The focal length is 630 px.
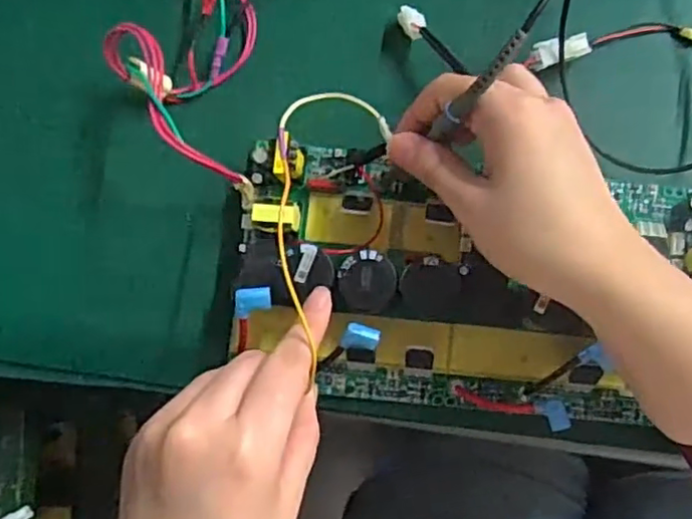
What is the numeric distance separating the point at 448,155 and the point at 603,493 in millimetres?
398

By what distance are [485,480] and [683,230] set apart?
0.911 feet

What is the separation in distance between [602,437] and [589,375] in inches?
1.73

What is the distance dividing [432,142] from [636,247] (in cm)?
10.5

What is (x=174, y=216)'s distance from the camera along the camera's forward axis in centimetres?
38.4

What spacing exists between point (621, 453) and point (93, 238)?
0.327m

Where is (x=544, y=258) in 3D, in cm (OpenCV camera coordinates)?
(8.5, 0.0, 25.9)

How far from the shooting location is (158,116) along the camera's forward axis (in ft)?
1.082

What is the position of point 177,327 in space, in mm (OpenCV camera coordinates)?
(-93, 40, 379)

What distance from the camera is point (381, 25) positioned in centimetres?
38.8

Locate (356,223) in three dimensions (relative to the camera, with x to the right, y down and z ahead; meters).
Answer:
(0.008, -0.020, 0.366)

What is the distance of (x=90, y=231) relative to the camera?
0.390 metres

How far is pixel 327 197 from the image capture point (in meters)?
0.372

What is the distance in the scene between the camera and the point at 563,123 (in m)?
0.272

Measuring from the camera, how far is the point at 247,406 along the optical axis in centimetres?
26.5

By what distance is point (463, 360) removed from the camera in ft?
1.161

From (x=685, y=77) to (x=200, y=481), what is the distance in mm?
341

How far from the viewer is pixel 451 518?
1.674ft
